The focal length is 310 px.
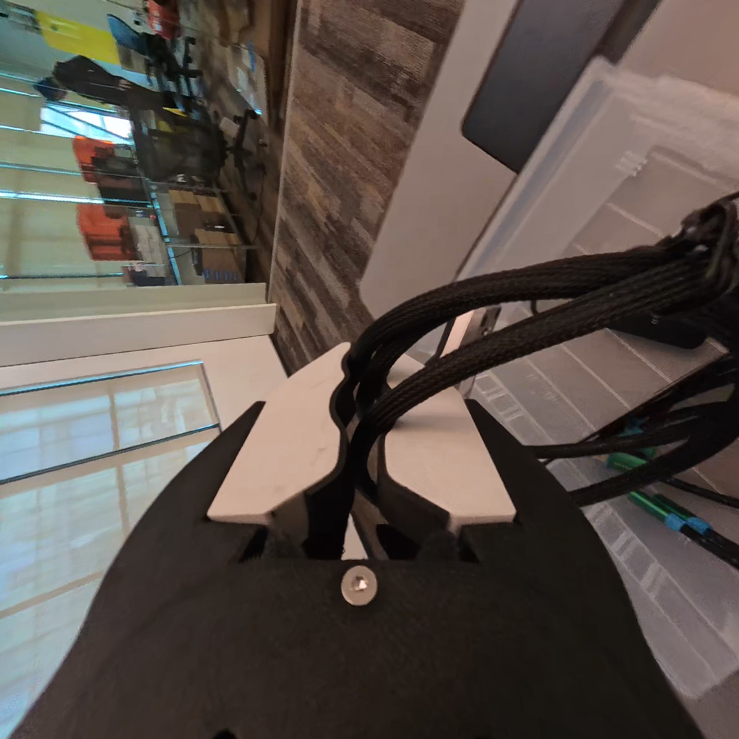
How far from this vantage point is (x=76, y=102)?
4.13m

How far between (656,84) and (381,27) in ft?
5.80

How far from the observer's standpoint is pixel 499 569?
55 mm

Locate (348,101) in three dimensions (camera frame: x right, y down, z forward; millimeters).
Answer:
(-108, -1375, 1593)

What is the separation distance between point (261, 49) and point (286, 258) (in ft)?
4.29

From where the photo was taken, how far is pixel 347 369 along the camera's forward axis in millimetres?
109

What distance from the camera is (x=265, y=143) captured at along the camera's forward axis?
2.60 meters

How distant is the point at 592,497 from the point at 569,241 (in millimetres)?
233

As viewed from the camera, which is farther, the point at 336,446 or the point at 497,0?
the point at 497,0

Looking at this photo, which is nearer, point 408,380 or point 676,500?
point 408,380

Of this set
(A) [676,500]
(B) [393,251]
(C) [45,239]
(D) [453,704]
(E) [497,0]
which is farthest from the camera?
(C) [45,239]

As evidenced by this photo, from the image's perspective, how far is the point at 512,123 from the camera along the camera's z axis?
0.946ft

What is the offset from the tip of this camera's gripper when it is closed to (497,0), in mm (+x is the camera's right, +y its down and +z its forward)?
(116, -323, 136)

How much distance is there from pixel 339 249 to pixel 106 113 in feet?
15.34

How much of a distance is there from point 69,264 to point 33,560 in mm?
2864

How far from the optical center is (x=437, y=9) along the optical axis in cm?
109.7

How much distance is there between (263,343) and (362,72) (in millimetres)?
2416

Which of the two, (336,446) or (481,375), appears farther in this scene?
(481,375)

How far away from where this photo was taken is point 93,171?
319.7 cm

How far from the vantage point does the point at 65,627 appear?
1.70m

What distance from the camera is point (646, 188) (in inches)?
8.77

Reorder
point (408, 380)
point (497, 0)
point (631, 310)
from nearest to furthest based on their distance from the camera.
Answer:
point (631, 310) < point (408, 380) < point (497, 0)

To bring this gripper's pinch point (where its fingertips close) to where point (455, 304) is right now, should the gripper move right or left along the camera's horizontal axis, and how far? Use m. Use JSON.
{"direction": "right", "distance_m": 0.021}

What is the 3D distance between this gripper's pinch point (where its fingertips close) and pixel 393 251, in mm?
353

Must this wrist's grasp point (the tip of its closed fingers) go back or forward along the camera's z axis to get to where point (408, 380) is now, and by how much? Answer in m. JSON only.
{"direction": "back", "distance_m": 0.062}

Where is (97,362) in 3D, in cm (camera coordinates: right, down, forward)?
(-228.5, -6.0, 260.9)

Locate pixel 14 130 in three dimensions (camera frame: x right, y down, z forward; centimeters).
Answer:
(-481.5, -324.7, 420.9)
